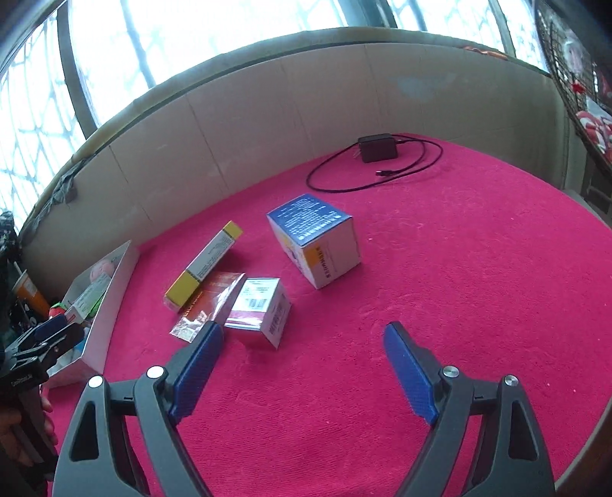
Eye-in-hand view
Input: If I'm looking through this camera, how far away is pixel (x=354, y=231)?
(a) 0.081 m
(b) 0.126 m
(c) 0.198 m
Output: (c)
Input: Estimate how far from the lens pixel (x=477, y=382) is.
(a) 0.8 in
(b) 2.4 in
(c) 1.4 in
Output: (b)
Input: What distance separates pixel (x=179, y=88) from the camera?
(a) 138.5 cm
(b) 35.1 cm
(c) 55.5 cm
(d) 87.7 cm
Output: (b)
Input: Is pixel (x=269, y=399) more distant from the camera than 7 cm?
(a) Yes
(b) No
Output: (a)
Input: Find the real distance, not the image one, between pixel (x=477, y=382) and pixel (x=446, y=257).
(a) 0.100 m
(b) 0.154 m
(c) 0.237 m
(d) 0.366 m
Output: (b)
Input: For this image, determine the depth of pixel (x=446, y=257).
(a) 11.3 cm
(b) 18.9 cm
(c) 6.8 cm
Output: (b)
